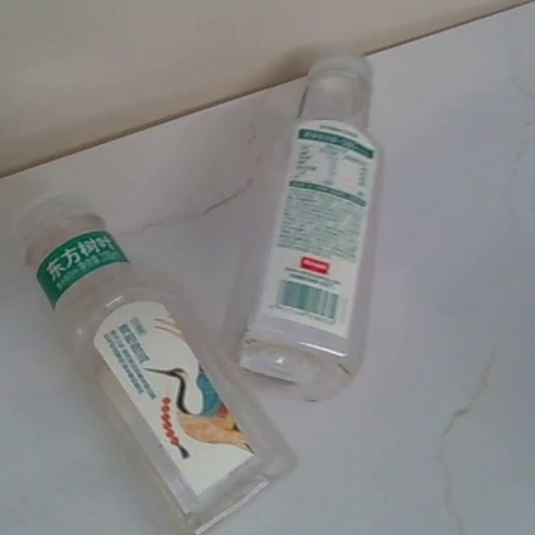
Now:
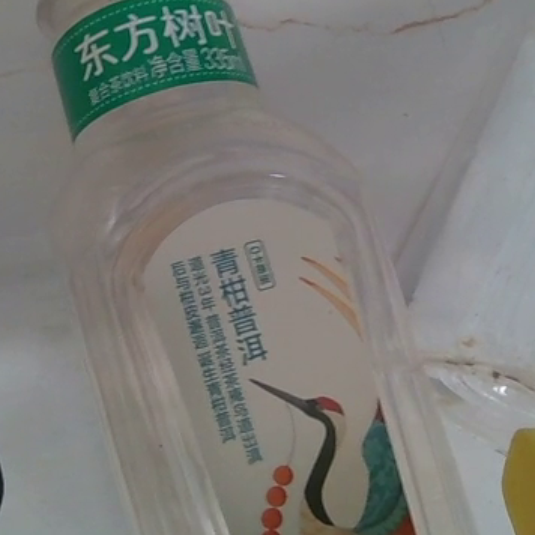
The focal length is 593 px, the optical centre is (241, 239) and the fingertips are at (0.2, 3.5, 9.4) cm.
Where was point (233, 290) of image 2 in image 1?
[130, 338]
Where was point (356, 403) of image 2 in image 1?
[190, 367]
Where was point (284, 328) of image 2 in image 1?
[153, 346]
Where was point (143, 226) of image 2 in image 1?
[90, 327]
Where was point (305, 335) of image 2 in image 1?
[163, 347]
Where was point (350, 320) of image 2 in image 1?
[180, 337]
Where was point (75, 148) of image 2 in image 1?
[56, 309]
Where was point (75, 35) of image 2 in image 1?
[45, 264]
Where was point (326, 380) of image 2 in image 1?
[176, 361]
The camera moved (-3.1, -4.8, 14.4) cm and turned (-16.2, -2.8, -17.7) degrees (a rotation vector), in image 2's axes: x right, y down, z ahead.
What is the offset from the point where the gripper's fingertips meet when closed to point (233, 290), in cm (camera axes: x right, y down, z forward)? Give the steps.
Match in image 1: (130, 338)
Lens distortion: small
Corrected for the turn = (130, 338) rotated by (16.2, 2.8, 17.7) degrees = (161, 138)
Disparity in y = 138 − 290 = -152 px
Pixels from centre = 138 − 239 = -101 px
Depth = (focal length × move down − pixels from centre × move ahead) ÷ disparity = (593 × (-4.8) − (-101) × 14.4) ÷ (-152) = (-2846.4 − (-1454.4)) ÷ (-152) = -1392 ÷ (-152) = 9.2 cm
Right of the camera = (x − centre x) × depth ÷ focal length = (233 − 241) × 9.2 ÷ 593 = -0.1 cm
Down from the camera = (y − centre y) × depth ÷ focal length = (290 − 239) × 9.2 ÷ 593 = 0.8 cm
From the fingertips = (right, down, depth) − fingertips = (-0.1, 0.8, 9.2) − (0.2, 3.5, 9.4) = (-0.3, -2.7, -0.2) cm
Would closing now pinch that exact spot? no
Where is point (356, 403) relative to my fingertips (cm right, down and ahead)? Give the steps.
Match in image 1: (190, 367)
Lens distortion: small
Corrected for the turn = (190, 367) rotated by (16.2, 2.8, 17.7) degrees = (209, 183)
Disparity in y = 183 − 403 = -220 px
Pixels from centre = 183 − 239 = -56 px
Depth = (focal length × move down − pixels from centre × move ahead) ÷ disparity = (593 × (-4.8) − (-56) × 14.4) ÷ (-220) = (-2846.4 − (-806.4)) ÷ (-220) = -2040 ÷ (-220) = 9.3 cm
Right of the camera = (x − centre x) × depth ÷ focal length = (356 − 241) × 9.3 ÷ 593 = 1.8 cm
Down from the camera = (y − centre y) × depth ÷ focal length = (403 − 239) × 9.3 ÷ 593 = 2.6 cm
From the fingertips = (right, down, depth) − fingertips = (1.8, 2.6, 9.3) − (0.2, 3.5, 9.4) = (1.6, -0.9, -0.1) cm
Would closing now pinch that exact spot? yes
